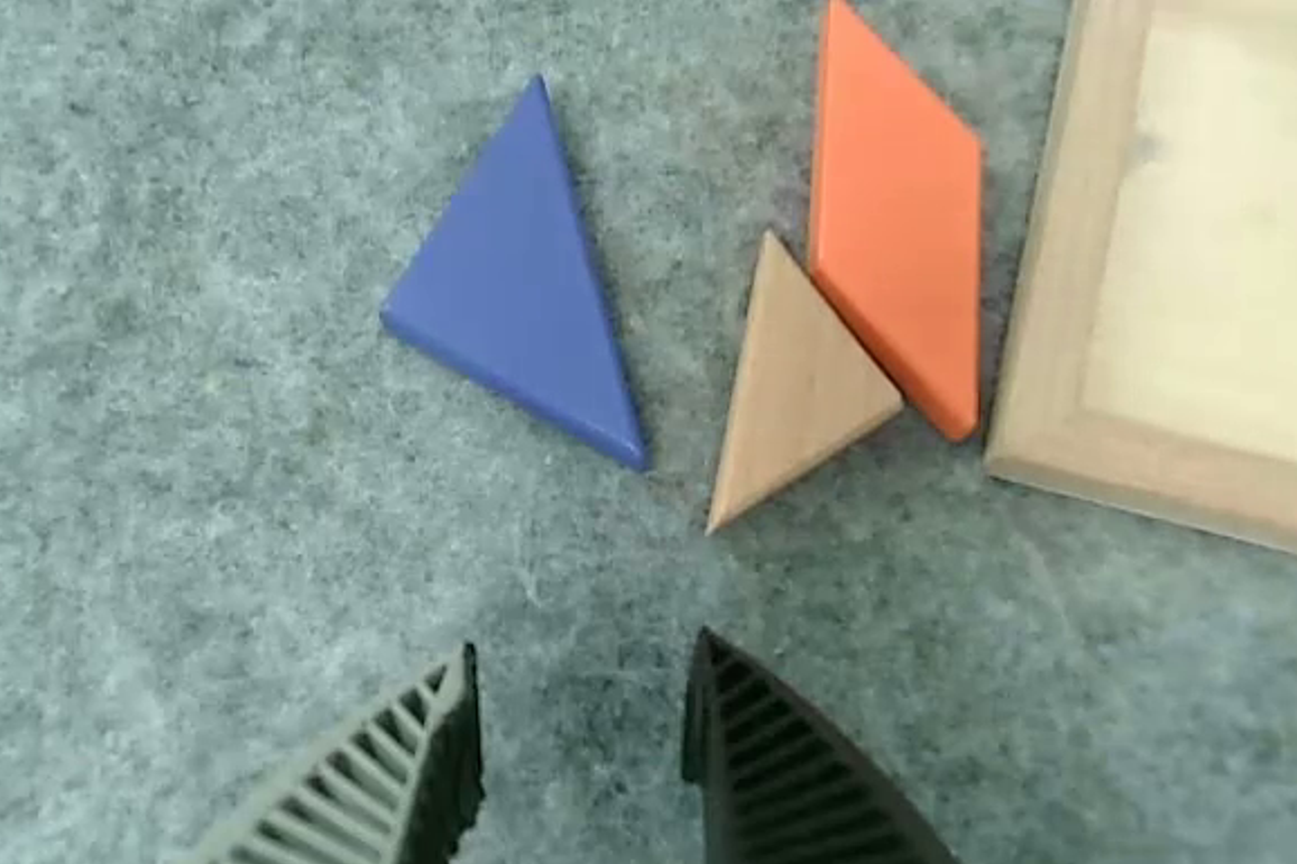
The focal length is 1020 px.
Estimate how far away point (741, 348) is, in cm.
16.5
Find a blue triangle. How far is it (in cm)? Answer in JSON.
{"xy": [517, 277], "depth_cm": 16.0}
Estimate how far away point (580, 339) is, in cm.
15.8
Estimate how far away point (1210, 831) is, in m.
0.151
